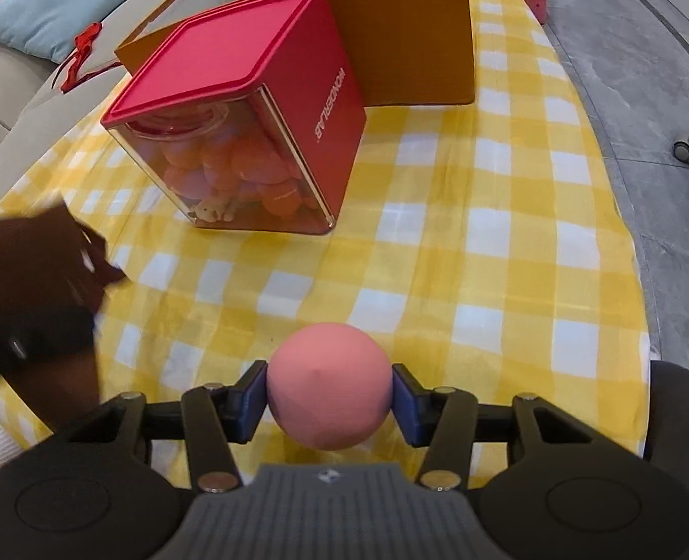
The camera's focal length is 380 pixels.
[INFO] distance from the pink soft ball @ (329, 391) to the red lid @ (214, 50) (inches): 7.1
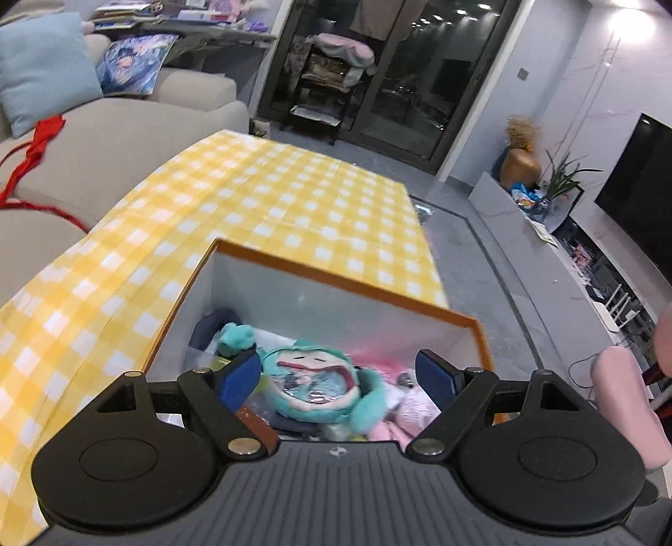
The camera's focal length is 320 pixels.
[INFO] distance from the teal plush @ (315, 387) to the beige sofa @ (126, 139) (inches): 28.5
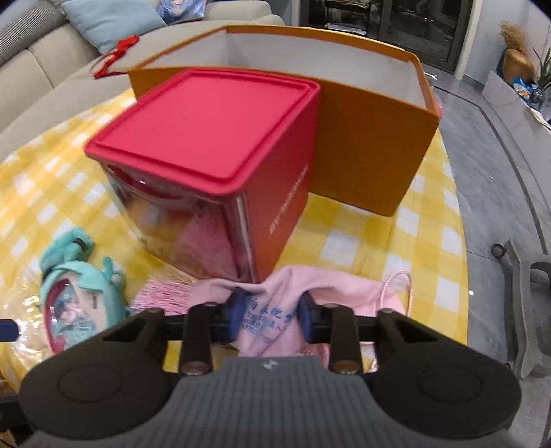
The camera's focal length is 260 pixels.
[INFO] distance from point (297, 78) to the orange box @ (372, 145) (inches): 2.9
